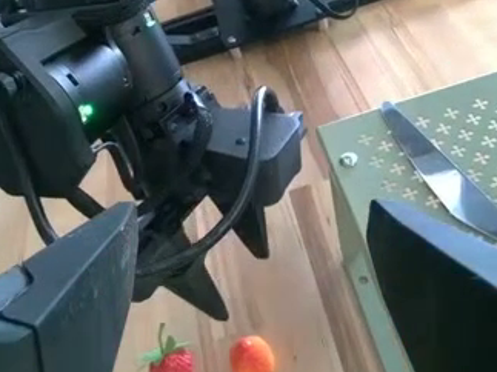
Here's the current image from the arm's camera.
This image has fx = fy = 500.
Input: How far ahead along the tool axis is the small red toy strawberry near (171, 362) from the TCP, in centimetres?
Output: 17.7 centimetres
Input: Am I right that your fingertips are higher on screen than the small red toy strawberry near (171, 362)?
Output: yes
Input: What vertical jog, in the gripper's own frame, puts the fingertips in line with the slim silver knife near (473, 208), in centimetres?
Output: down by 5.8 centimetres
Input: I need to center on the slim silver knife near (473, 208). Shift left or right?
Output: right
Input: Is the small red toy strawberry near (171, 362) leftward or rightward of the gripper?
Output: left
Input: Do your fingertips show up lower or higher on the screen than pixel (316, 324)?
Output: higher
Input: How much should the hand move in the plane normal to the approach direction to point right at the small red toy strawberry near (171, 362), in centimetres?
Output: left by 4.2 centimetres and down by 22.0 centimetres
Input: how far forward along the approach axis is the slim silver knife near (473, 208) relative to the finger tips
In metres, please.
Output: 0.107 metres
